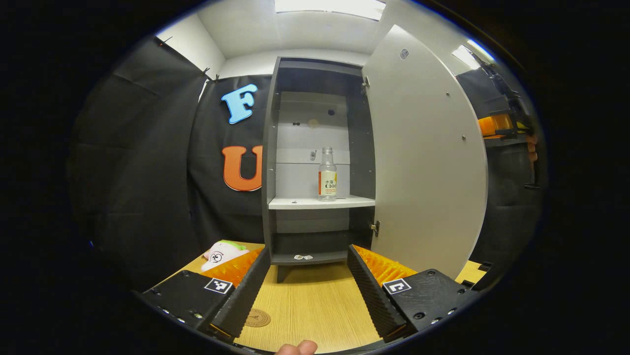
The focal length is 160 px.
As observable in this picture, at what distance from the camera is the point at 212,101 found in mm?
782

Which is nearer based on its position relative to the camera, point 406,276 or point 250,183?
point 406,276

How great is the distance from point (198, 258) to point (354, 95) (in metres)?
1.109

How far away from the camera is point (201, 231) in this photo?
751 mm

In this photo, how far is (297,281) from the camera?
0.440 m

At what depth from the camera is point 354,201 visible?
472 mm

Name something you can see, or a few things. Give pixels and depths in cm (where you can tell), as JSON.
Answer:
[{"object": "coaster", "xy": [257, 317]}, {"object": "bottle", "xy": [327, 175], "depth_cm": 50.0}, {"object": "shelf", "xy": [316, 204], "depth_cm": 42.3}]

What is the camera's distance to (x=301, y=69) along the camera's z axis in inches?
17.97

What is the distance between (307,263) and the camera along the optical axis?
409 mm

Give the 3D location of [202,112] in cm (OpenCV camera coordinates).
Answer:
(-72.7, -48.8, 75.6)

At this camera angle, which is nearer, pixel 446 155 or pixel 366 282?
pixel 366 282

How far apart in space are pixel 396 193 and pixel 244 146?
2.652ft

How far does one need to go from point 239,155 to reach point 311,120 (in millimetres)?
459

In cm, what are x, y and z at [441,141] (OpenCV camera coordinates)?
(25.1, -8.3, 22.5)

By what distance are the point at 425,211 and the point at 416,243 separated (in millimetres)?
94

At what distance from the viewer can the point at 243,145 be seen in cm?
82.7

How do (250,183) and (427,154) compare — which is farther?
(250,183)

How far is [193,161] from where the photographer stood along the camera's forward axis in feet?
2.429
